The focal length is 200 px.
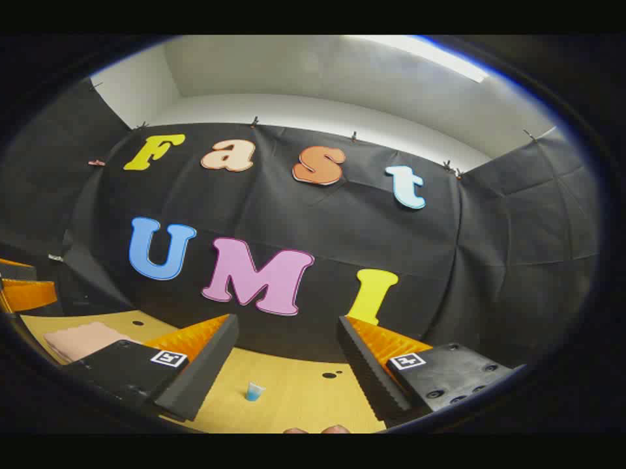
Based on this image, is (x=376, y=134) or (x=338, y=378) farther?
(x=376, y=134)

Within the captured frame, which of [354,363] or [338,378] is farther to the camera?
[338,378]

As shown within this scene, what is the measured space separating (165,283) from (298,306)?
1.927ft

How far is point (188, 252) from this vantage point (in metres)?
0.678

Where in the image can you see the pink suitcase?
[78,340]

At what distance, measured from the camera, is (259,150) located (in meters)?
0.781

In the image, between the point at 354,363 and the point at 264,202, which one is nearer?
the point at 354,363

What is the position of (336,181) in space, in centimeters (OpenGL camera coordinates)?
(9.9, 24.6, -77.6)

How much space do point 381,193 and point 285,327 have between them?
0.706 metres

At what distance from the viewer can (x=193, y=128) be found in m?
0.755

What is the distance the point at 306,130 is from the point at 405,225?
26.80 inches

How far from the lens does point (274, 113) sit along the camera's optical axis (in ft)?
3.000

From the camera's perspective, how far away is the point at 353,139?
2.800ft

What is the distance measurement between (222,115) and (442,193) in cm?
134.6

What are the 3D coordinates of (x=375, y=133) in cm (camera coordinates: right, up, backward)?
(36.9, 64.8, -90.9)

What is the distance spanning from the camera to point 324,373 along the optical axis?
633mm

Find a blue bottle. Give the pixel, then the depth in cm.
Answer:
(254, 390), 34.1 cm

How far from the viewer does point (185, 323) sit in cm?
62.5

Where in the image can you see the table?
[300, 397]

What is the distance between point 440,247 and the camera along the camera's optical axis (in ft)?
2.439
